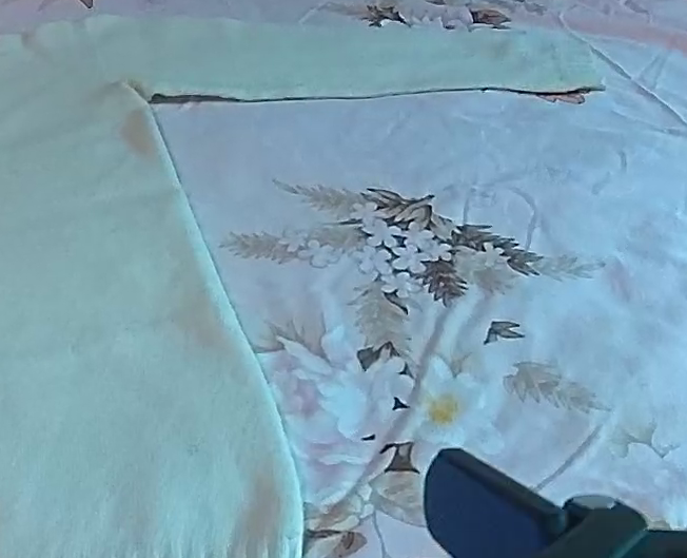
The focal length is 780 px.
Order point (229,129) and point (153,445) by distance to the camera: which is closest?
Point (153,445).
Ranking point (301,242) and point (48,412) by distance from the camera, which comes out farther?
Point (301,242).
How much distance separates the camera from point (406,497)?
34.8 centimeters.
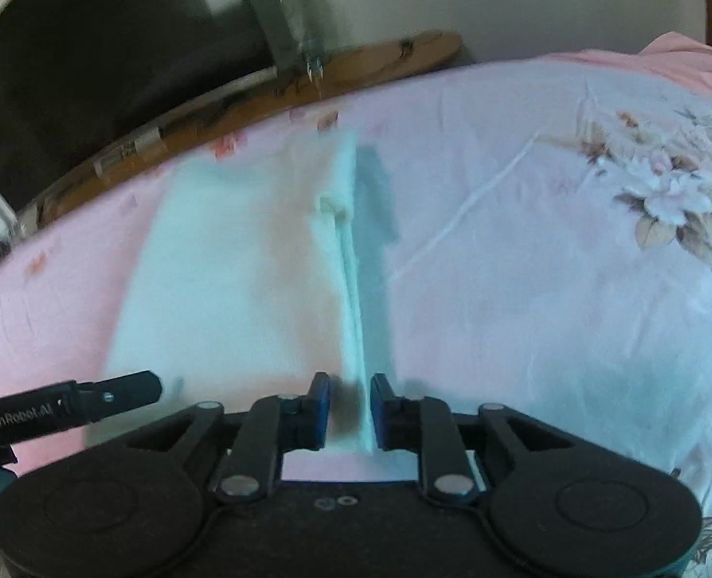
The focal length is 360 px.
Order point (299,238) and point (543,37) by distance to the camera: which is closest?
Point (299,238).
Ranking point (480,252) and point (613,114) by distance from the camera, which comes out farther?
Point (613,114).
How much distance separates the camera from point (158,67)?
72.9 centimeters.
